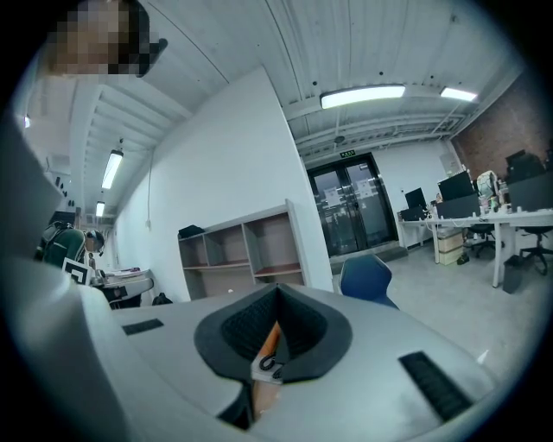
measured depth of the point at [346, 268] = 99.3 cm
range the point at [352, 127] to the point at [237, 236] = 271.0 cm
the point at [352, 127] compared to the point at [235, 271], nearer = The point at [235, 271]
the point at [323, 185] observed depth = 329.7 cm
the point at [268, 233] depth from viewpoint = 75.7 cm
